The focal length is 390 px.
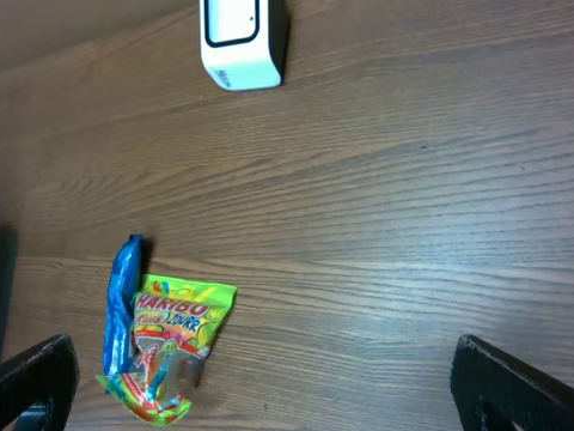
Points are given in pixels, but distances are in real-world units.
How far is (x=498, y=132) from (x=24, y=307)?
0.681 m

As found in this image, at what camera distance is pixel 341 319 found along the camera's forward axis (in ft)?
1.280

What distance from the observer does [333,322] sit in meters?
0.392

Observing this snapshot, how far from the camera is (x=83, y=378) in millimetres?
506

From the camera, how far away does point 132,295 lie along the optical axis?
0.473 meters

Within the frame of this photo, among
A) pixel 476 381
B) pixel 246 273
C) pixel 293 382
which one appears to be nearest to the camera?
pixel 476 381

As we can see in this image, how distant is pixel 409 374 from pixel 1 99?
2.828 ft

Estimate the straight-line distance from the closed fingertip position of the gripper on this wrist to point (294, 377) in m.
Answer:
0.329

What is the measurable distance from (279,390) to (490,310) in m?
0.216

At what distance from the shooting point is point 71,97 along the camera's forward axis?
64.0cm

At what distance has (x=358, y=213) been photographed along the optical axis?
404 mm

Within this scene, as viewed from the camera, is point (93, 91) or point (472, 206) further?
point (93, 91)

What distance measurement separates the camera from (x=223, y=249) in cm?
45.9

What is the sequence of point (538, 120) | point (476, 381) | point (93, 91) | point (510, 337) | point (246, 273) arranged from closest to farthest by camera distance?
point (476, 381) → point (510, 337) → point (538, 120) → point (246, 273) → point (93, 91)

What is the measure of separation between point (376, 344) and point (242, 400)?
0.158 metres

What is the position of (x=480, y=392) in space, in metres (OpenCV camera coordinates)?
(0.041, 0.038, 0.086)

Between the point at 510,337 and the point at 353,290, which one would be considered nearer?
the point at 510,337

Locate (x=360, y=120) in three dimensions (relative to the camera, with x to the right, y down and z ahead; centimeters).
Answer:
(7.9, -10.3, 42.4)

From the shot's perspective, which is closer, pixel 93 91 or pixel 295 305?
pixel 295 305

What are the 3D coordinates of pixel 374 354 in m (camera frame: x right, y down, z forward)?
(0.082, 0.131, 0.372)

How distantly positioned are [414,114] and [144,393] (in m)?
0.396

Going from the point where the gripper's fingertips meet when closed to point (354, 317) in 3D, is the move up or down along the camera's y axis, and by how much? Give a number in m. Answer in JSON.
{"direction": "down", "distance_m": 0.066}

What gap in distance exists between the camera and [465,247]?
1.181ft

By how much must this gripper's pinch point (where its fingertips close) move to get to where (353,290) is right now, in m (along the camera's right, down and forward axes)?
(0.072, 0.040, 0.297)

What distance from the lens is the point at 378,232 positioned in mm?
393

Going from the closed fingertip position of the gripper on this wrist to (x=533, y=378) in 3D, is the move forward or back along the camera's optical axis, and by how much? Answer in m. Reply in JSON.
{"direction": "back", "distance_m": 0.022}

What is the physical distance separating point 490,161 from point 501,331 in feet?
0.492
